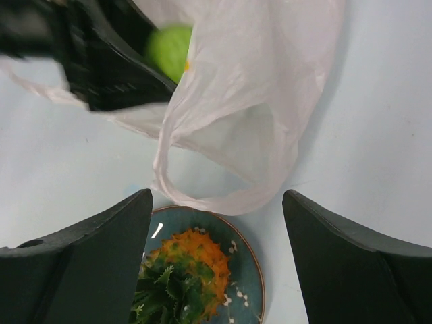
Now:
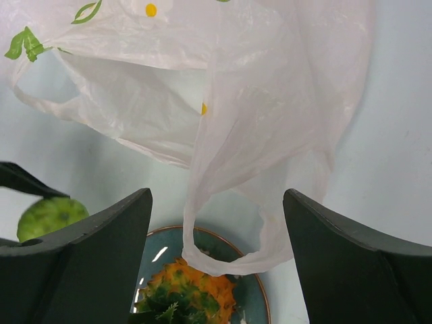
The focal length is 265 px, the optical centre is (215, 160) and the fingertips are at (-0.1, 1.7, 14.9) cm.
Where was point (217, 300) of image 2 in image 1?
[212, 268]
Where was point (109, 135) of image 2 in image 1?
[104, 117]
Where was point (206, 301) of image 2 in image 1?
[201, 269]
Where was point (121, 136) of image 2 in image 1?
[116, 118]
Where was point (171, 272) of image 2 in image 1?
[168, 245]
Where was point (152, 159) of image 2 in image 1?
[146, 141]
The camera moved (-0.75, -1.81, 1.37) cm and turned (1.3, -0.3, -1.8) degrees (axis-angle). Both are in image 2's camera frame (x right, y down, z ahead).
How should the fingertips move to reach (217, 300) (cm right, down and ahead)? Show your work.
Same point in image 1: (212, 268)
Lens distortion: small
Without the rotation = (212, 268) rotated by (-1.3, 0.3, 1.8) degrees = (210, 275)
Shift in y = 275 − 300 = -25 px
Pixels from centre = 275 − 160 = 115 px
Depth = (focal length × move down − pixels from centre × move ahead) ÷ shift = (265 × (-1.81) − 115 × 1.37) ÷ (-25) = (-479.65 − 157.55) ÷ (-25) = -637.2 ÷ (-25) = 25.5 cm
Right of the camera = (x − centre x) × depth ÷ focal length = (217 − 215) × 25.5 ÷ 265 = 0.2 cm
Down from the camera = (y − centre y) × depth ÷ focal length = (300 − 160) × 25.5 ÷ 265 = 13.5 cm
From the fingertips = (right, down, depth) − fingertips = (0.2, 13.5, 25.5) − (-0.1, 1.7, 14.9) = (0.3, 11.8, 10.6) cm
Between the fingers? no
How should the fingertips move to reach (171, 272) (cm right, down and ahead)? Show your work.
Same point in image 1: (168, 245)
Lens distortion: small
Without the rotation = (168, 245) rotated by (-1.3, 0.3, 1.8) degrees = (166, 250)
Shift in y = 250 − 272 = -22 px
Pixels from centre = 250 − 160 = 90 px
Depth = (focal length × move down − pixels from centre × move ahead) ÷ shift = (265 × (-1.81) − 90 × 1.37) ÷ (-22) = (-479.65 − 123.3) ÷ (-22) = -602.95 ÷ (-22) = 27.4 cm
Right of the camera = (x − centre x) × depth ÷ focal length = (171 − 215) × 27.4 ÷ 265 = -4.5 cm
Down from the camera = (y − centre y) × depth ÷ focal length = (272 − 160) × 27.4 ÷ 265 = 11.6 cm
From the fingertips = (right, down, depth) − fingertips = (-4.5, 11.6, 27.4) − (-0.1, 1.7, 14.9) = (-4.4, 9.9, 12.5) cm
Between the fingers? no
